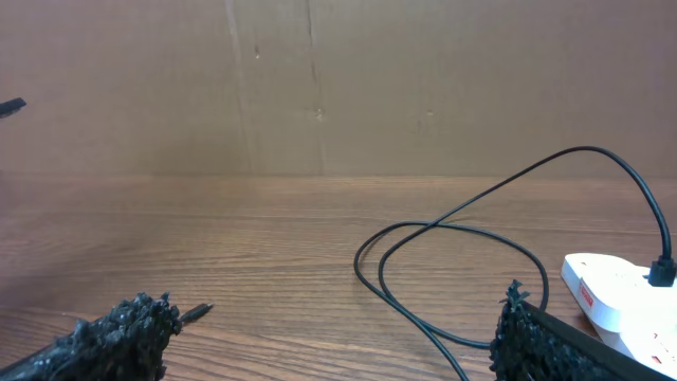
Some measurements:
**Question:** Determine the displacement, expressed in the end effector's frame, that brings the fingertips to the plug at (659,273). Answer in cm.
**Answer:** Right 24.3 cm, down 9.3 cm and forward 13.7 cm

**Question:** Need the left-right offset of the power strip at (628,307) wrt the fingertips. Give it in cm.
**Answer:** Right 21.9 cm

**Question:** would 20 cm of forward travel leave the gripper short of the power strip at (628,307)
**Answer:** No

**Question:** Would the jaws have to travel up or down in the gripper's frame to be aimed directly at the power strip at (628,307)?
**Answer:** Down

